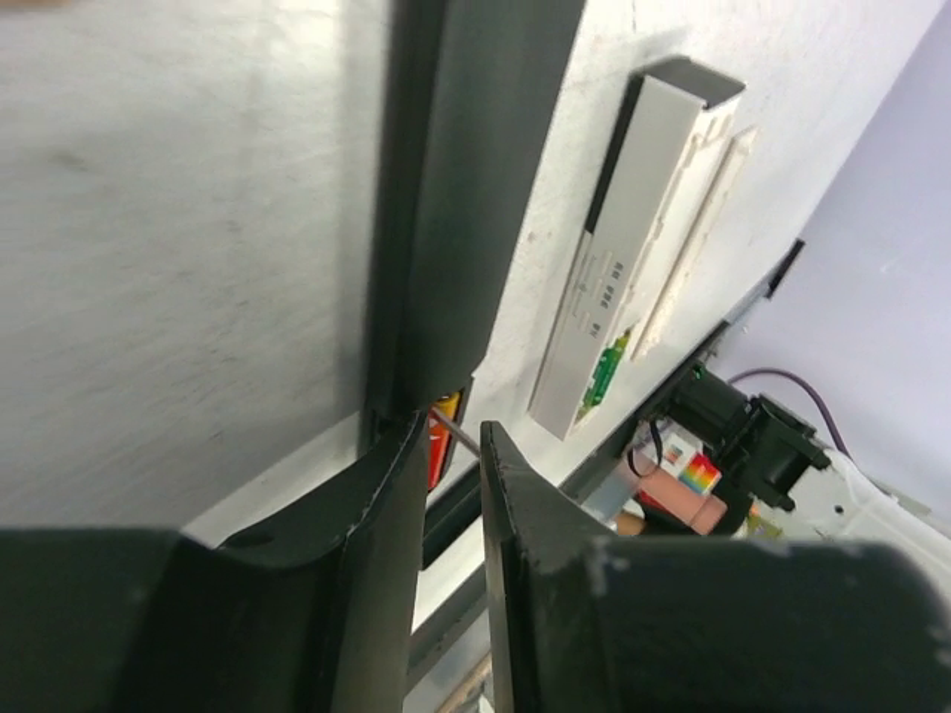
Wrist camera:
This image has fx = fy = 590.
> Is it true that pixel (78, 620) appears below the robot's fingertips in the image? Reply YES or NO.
YES
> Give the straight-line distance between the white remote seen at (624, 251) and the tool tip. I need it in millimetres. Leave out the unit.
83
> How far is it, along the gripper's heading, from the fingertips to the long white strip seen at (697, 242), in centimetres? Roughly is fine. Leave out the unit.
17
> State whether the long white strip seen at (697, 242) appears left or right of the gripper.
right
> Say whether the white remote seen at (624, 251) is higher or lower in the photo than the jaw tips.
higher
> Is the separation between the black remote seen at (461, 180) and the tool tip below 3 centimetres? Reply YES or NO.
NO
